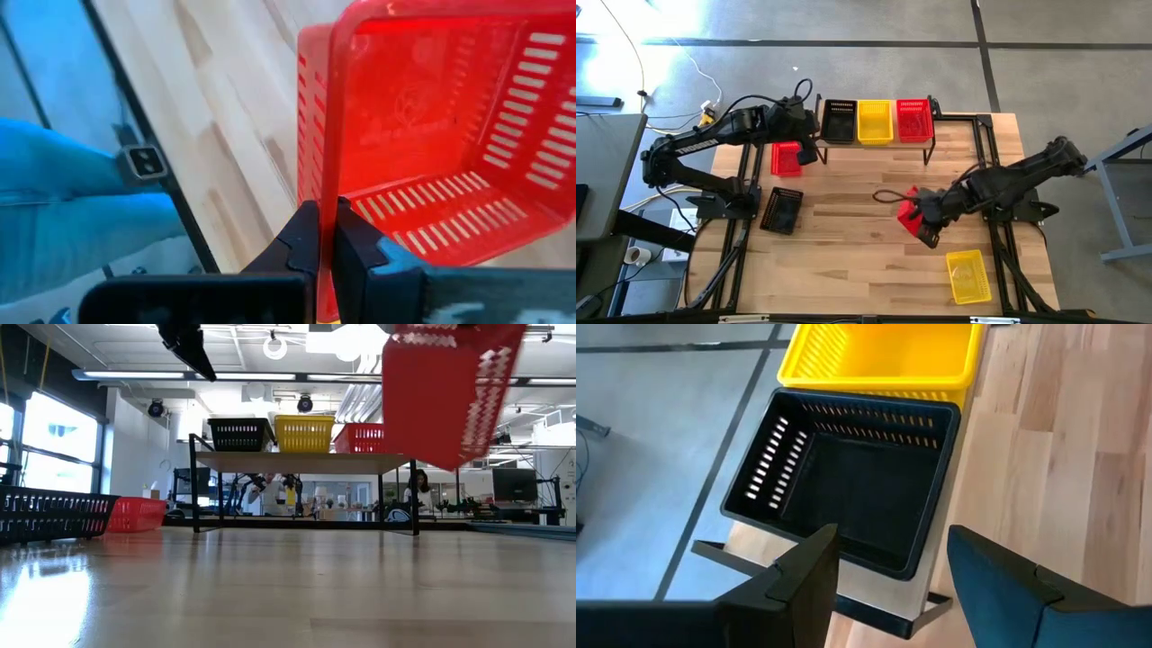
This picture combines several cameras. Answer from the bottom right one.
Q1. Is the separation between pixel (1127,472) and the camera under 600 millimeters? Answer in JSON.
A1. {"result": true}

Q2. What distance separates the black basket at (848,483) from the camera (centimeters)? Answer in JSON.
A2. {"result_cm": 25.9}

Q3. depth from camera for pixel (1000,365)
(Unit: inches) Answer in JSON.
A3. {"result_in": 16.5}

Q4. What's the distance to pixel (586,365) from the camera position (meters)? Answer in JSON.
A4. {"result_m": 2.844}

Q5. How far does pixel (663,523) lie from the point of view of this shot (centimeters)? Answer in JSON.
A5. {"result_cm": 179.5}

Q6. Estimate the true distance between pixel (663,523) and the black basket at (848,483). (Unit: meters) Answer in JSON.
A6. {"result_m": 1.916}

